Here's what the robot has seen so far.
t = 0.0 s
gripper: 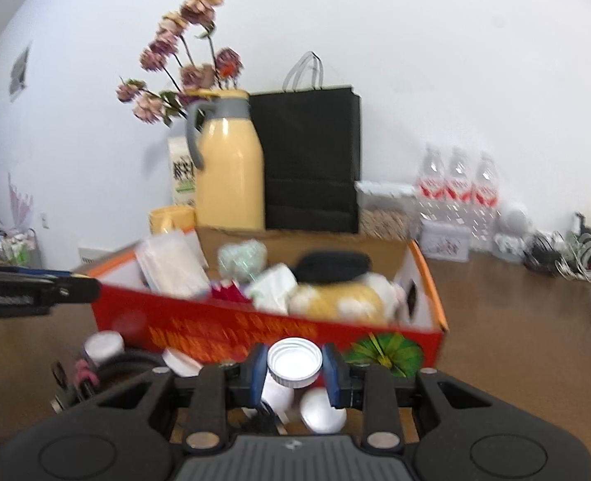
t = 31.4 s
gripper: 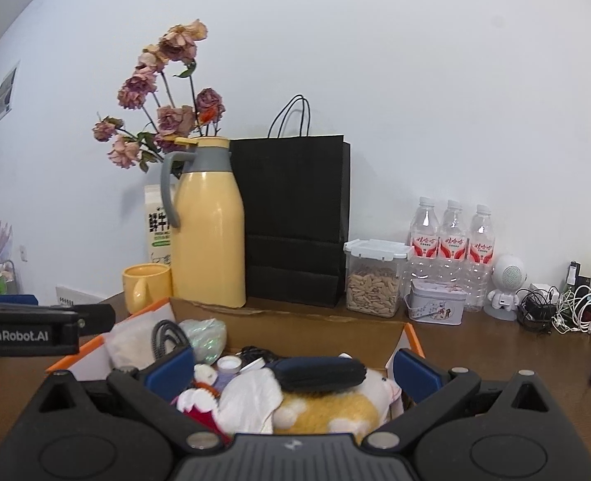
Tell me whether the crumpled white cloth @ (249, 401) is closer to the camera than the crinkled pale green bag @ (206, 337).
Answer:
Yep
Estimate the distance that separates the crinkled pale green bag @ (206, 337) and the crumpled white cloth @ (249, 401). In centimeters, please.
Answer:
Approximately 13.2 cm
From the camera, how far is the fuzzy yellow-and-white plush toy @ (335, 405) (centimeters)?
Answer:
Approximately 21.8 cm
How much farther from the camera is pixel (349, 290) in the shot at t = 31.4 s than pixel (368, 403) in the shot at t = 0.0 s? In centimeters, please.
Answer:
50.2 cm
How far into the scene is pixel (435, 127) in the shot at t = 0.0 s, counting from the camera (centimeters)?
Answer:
Approximately 62.7 cm
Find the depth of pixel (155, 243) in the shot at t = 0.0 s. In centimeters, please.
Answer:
Approximately 33.4 cm
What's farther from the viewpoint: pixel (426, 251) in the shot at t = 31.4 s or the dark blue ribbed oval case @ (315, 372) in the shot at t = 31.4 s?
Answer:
Pixel (426, 251) in the shot at t = 31.4 s
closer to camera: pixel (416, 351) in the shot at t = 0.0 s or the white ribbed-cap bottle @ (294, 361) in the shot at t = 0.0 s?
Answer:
The white ribbed-cap bottle @ (294, 361) in the shot at t = 0.0 s
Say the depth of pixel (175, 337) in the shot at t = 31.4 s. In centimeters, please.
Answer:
Approximately 30.7 cm
